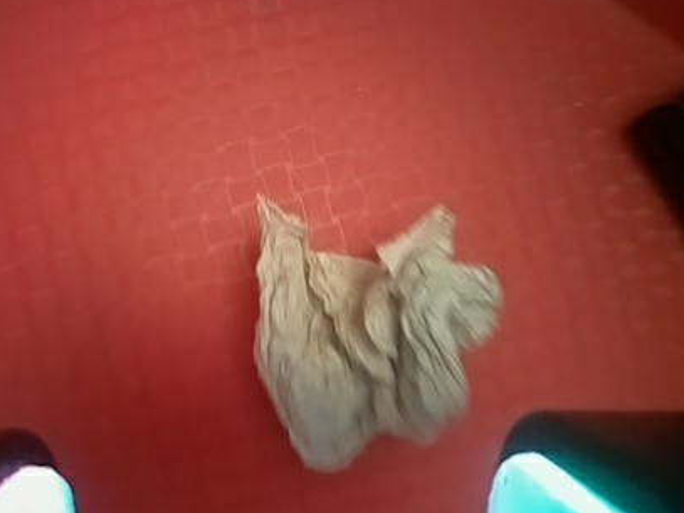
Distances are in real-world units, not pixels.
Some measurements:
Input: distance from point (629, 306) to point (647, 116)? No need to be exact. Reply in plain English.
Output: The 3D distance between point (629, 306) and point (647, 116) comes to 0.06 meters.
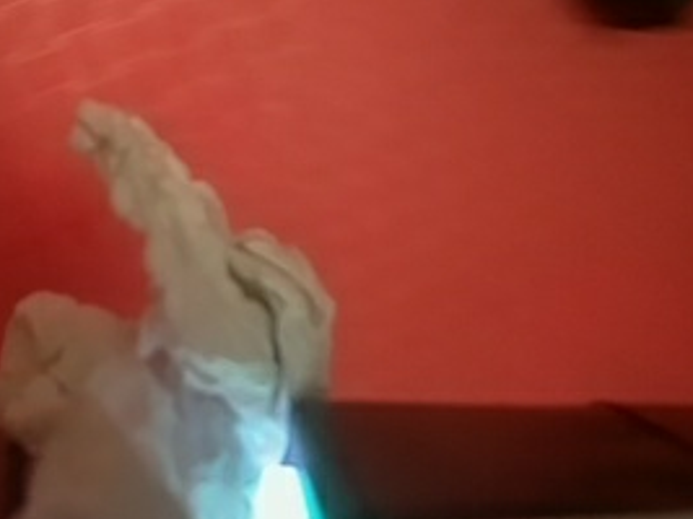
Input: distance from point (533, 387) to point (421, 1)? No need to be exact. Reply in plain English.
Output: The 3D distance between point (533, 387) and point (421, 1) comes to 0.09 meters.
